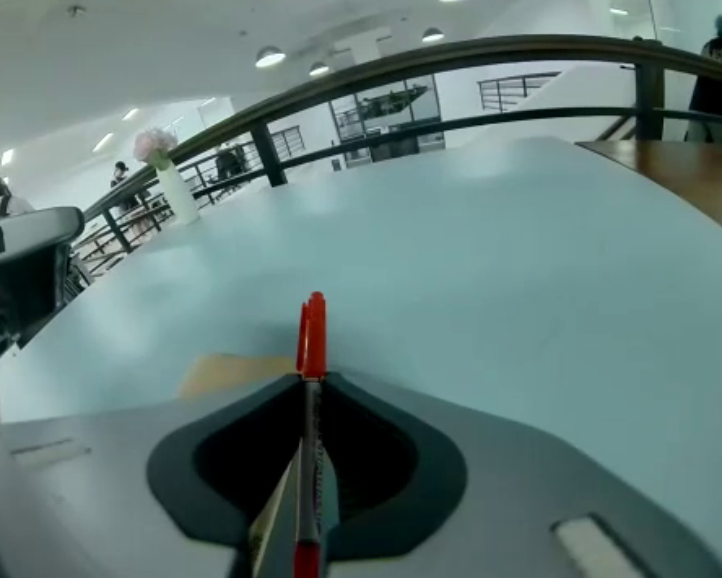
The depth of the spot at pixel (330, 285) is 23.9 cm.
From the spot at pixel (207, 261) to the spot at pixel (249, 83) it is 600.9 cm.
The spot at pixel (249, 83) lies at roughly 389.0 cm from the camera.
The spot at pixel (166, 80) appears at a camera distance of 224.3 cm.
The estimated depth of the spot at pixel (205, 145) from the camera is 74.7 cm.
The distance between the camera and the spot at pixel (207, 261) comes out to 35.8 cm.
